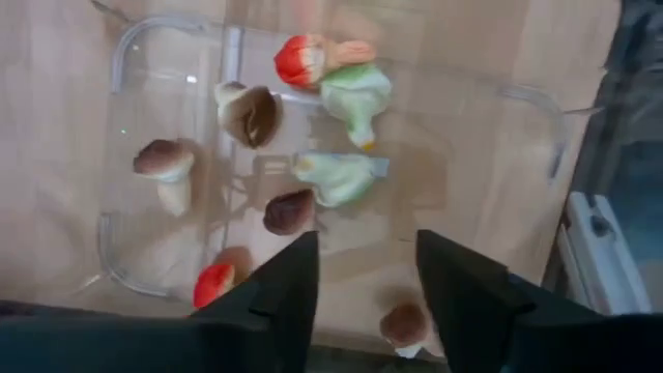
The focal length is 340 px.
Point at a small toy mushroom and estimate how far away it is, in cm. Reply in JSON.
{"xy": [164, 160], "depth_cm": 15.3}
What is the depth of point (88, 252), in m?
0.18
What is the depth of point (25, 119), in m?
0.17
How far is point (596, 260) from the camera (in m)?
0.15
